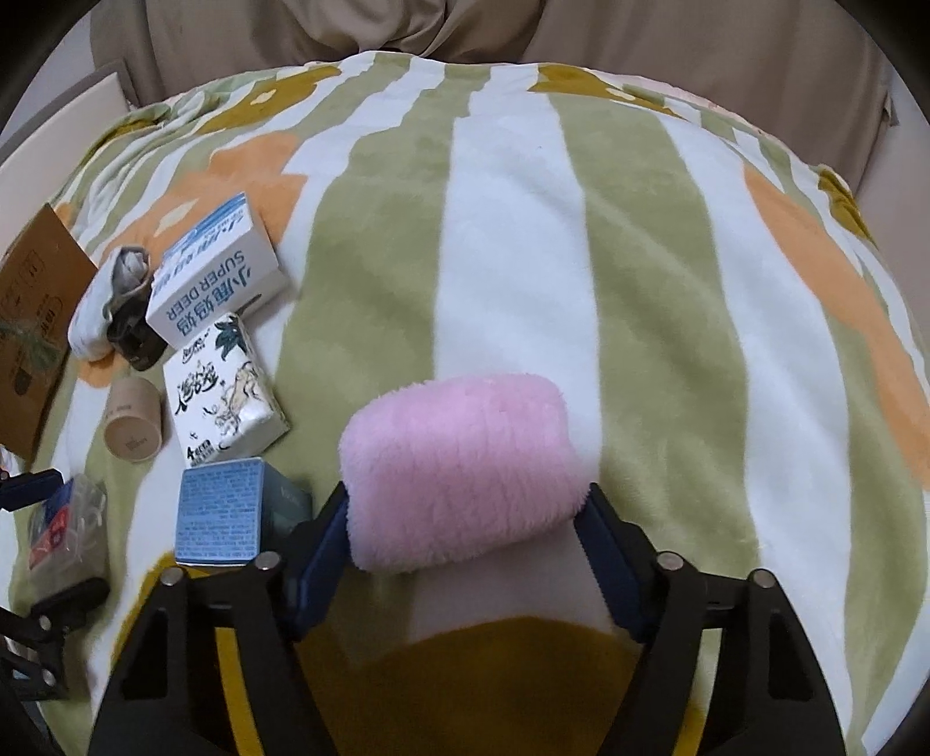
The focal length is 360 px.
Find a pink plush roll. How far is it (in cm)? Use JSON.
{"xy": [460, 468], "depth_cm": 9.1}
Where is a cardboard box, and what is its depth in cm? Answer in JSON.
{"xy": [221, 268], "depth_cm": 11.7}
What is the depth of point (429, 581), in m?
0.103
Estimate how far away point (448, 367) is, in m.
0.136
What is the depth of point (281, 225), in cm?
16.7
